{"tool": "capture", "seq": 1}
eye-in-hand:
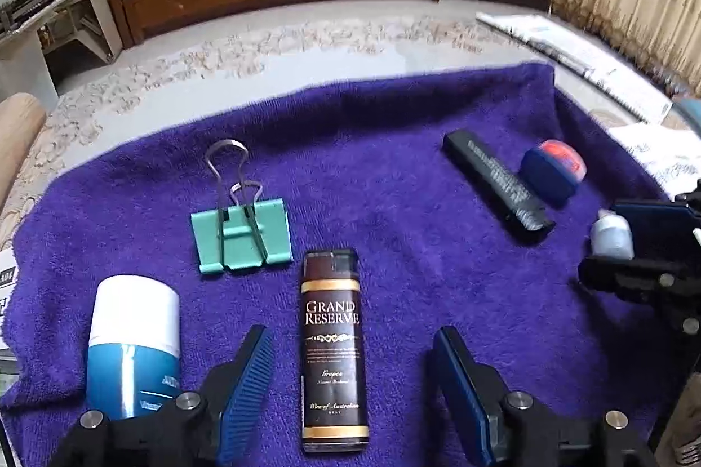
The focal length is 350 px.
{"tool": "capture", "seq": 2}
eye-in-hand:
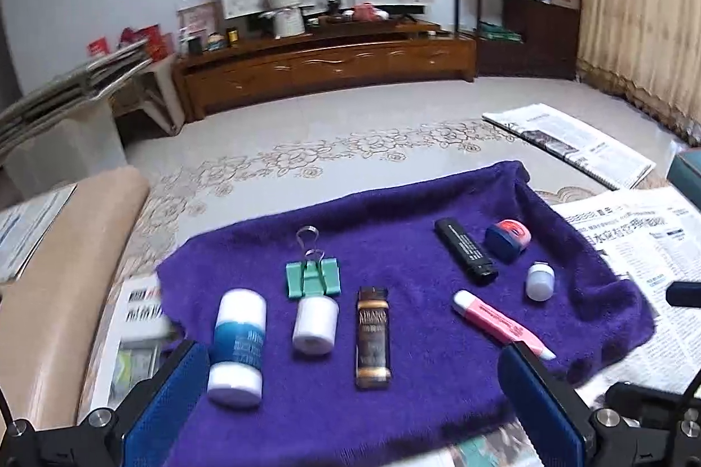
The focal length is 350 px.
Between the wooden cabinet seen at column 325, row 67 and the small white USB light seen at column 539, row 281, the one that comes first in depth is the small white USB light.
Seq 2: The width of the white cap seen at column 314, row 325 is 2.8cm.
